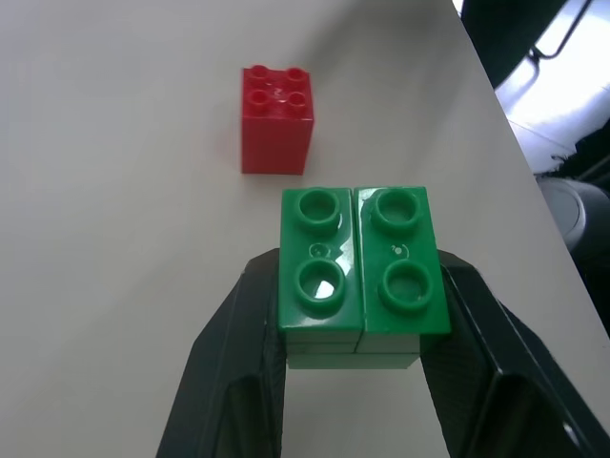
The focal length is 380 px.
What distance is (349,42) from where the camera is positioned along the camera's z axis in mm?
237

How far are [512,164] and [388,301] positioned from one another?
176 millimetres

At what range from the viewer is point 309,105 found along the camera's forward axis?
0.160m

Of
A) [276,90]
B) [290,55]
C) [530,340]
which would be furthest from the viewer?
[290,55]

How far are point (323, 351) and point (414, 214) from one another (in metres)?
0.035

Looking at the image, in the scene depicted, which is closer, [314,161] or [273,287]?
[273,287]

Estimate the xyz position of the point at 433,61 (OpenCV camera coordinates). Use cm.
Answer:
(8.2, -10.9, 24.0)

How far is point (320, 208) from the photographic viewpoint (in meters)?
0.085

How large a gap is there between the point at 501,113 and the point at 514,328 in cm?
20.4

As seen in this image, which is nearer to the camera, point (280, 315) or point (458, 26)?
point (280, 315)

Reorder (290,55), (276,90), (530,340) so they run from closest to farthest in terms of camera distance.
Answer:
1. (530,340)
2. (276,90)
3. (290,55)

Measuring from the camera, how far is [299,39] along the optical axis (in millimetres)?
233

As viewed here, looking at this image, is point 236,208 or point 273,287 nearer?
point 273,287

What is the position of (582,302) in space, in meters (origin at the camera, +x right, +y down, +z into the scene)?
(0.129, 0.034, 0.172)

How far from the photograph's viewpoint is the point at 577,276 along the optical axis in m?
0.179

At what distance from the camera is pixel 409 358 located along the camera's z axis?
85 mm

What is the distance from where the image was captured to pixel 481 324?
0.064m

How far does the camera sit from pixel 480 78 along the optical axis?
0.239m

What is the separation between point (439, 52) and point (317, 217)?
0.215 meters

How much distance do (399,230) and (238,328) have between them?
0.036m

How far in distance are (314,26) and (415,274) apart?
8.67 inches

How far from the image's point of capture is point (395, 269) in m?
0.072

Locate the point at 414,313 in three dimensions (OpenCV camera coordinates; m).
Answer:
(0.020, 0.016, 0.070)
